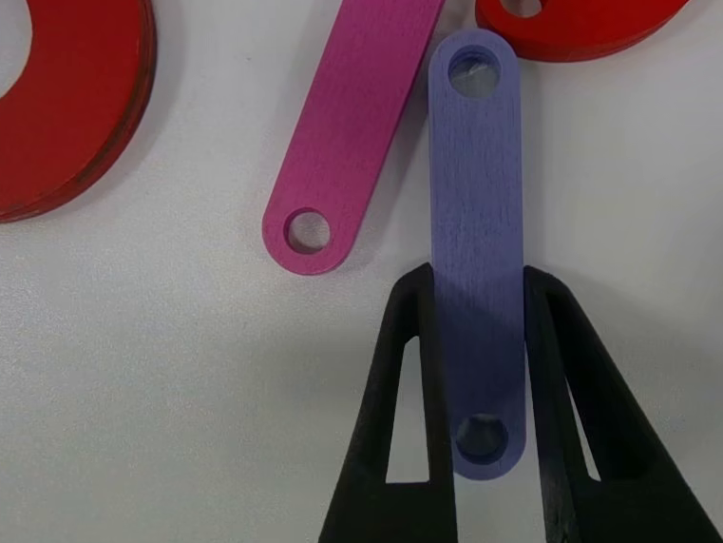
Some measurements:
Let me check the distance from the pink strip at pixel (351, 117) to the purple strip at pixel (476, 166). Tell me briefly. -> About 2.7 cm apart.
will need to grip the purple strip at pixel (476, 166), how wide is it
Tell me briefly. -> Around 1.6 cm, I'd say.
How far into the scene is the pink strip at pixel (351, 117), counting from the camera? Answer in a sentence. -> It's about 11.8 cm away.
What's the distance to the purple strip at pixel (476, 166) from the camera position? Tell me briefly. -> Approximately 11.0 cm.
